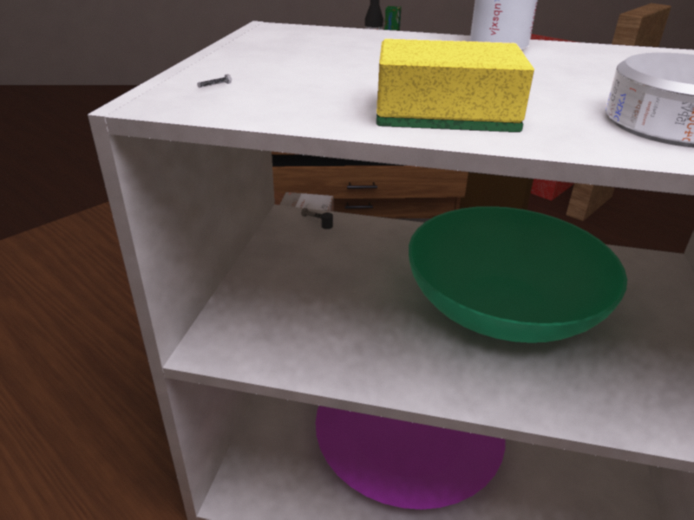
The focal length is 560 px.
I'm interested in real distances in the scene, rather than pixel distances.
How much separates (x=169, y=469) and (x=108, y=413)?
128mm

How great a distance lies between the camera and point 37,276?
3.166 ft

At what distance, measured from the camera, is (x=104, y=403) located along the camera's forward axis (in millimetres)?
735

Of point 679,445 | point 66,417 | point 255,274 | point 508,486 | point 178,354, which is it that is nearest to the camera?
point 679,445

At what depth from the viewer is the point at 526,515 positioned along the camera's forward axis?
23.72 inches

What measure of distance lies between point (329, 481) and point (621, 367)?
33.5 cm

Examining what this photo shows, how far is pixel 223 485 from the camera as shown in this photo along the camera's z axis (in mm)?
626

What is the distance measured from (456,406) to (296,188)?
1525mm

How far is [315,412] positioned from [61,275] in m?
0.547

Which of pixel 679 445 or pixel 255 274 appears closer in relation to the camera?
pixel 679 445

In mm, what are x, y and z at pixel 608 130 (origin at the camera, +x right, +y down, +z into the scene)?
(161, -80, 347)

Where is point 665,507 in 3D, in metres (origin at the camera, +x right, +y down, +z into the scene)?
(0.337, 0.262, 0.595)

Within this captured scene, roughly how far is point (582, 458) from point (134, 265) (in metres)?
0.550

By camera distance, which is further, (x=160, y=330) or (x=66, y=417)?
(x=66, y=417)

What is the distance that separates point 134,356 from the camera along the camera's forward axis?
2.652 ft

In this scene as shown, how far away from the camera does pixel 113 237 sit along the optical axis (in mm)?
1074

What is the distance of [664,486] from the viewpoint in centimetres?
60.4

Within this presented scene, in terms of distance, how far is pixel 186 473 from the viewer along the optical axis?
55.3cm

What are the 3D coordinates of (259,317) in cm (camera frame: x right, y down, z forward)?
(-8.2, 5.4, 53.0)

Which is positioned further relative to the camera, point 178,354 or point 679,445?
point 178,354

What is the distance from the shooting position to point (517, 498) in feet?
2.029

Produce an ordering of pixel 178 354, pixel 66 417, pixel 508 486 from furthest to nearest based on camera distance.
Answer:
pixel 66 417
pixel 508 486
pixel 178 354

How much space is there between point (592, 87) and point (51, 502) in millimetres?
672
